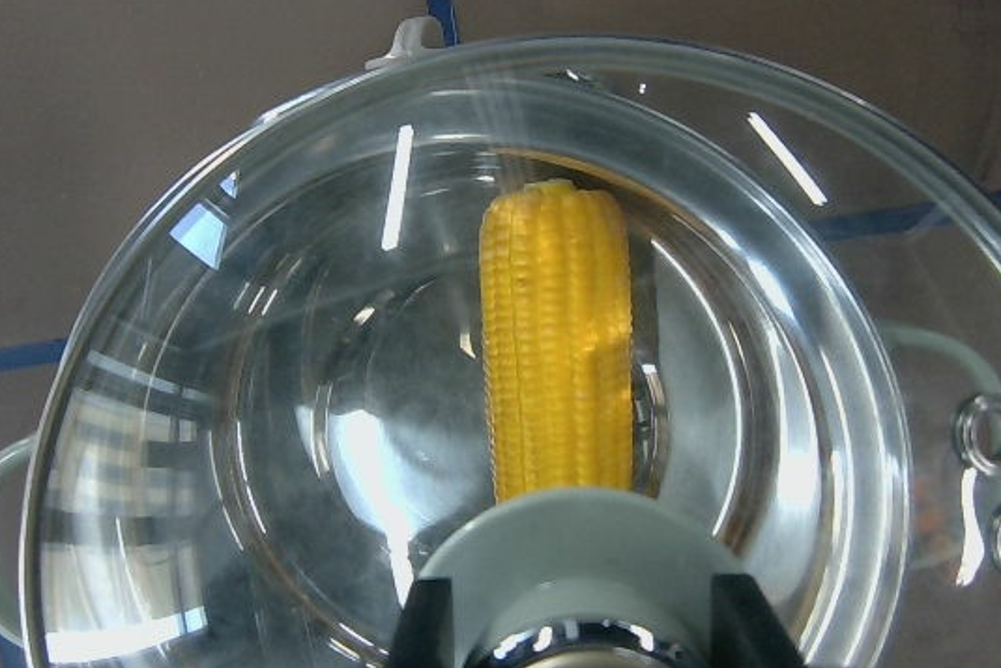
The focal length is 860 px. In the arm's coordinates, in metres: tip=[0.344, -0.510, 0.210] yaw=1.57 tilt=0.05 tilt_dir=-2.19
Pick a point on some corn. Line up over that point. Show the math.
Corn: pixel (554, 238)
Going straight down, the gripper lands at: (580, 622)
Error right in the picture ≈ -0.003 m
Error up in the picture ≈ 0.072 m
Picture right, in the arm's axes = (cos(yaw), sin(yaw)) = (cos(1.57), sin(1.57)) = (0.001, 1.000)
Picture up, in the arm's axes = (-sin(yaw), cos(yaw)) = (-1.000, 0.001)
Move = error right × picture right + error up × picture up = -0.003 × (0.001, 1.000) + 0.072 × (-1.000, 0.001) = (-0.072, -0.003) m
Target = tip + move = (0.344, -0.510) + (-0.072, -0.003) = (0.272, -0.513) m
Distance to move = √((-0.072)² + (-0.003)²) = 0.072 m
Lined up before the move (within 0.02 m)? 0.072 ≥ 0.02, so no
